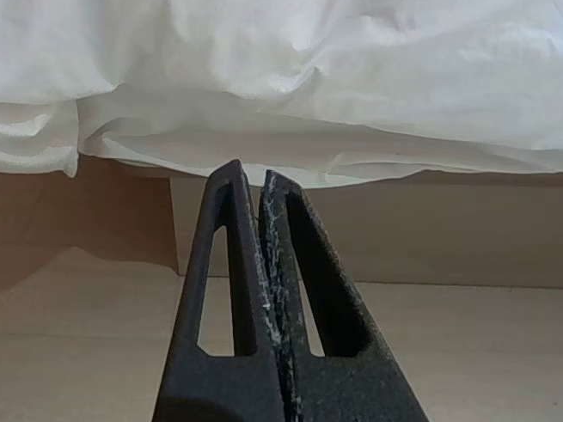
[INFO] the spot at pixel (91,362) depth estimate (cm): 81.1
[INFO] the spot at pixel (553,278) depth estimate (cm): 96.1
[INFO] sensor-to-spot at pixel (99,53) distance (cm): 53.1
